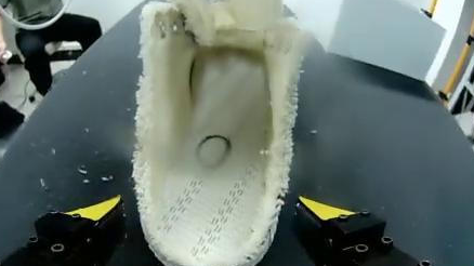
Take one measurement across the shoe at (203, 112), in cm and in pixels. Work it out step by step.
Real span: about 8.0 cm
Endpoints: (138, 109), (295, 117)
Apparent span = sqrt((295 - 138)^2 + (117 - 109)^2) = 157 px
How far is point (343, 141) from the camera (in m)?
0.20
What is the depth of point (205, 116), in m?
0.18
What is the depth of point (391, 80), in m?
0.32
